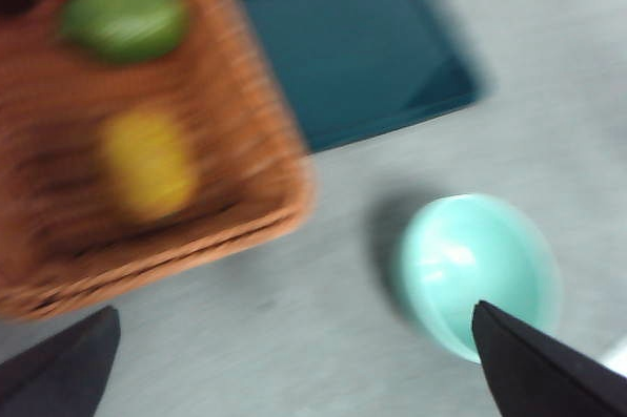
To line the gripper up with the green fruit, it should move 10.8 centimeters left and 7.4 centimeters up.
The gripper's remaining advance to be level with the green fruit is 22.0 centimeters.
